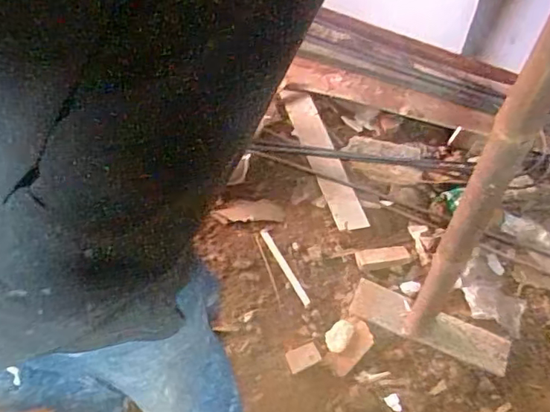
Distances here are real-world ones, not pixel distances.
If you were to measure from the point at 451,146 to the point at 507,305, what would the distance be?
0.573m

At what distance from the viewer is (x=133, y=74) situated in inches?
10.72

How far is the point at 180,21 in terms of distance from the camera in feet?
0.855

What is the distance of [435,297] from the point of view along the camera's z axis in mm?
1292

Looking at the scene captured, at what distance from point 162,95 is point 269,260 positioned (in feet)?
3.732

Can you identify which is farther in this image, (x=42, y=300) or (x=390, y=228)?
(x=390, y=228)

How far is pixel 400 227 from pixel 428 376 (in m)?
0.406

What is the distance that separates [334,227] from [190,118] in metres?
1.217

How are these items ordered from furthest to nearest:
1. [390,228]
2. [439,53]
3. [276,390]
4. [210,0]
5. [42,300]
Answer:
1. [439,53]
2. [390,228]
3. [276,390]
4. [42,300]
5. [210,0]

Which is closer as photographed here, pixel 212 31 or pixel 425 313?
pixel 212 31

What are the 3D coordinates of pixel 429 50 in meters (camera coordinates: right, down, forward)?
(0.477, -0.482, 1.656)

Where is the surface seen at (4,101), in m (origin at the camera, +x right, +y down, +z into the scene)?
(-0.134, -0.052, 0.273)

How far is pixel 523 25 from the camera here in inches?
57.73

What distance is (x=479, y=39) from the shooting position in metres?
1.625

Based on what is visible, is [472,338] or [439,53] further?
[439,53]

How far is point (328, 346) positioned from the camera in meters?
1.283

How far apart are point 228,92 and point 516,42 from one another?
148.0 cm

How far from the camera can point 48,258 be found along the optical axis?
27.8 cm

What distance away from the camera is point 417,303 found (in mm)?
1319

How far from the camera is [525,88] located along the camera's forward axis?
68.4cm

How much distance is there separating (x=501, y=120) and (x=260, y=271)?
0.786 meters

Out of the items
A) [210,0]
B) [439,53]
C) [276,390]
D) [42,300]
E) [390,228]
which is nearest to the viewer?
[210,0]

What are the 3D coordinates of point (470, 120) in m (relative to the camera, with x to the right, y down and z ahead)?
(0.551, -0.242, 1.503)
